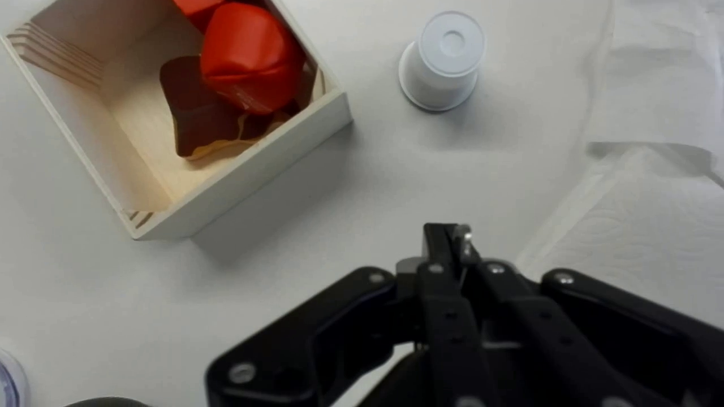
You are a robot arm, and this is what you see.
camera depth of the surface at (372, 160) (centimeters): 26.7
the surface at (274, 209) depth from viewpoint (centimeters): 26.8
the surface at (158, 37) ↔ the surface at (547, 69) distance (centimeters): 25.4
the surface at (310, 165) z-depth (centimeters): 26.8
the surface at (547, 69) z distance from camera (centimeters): 26.7
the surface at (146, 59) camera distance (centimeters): 27.2
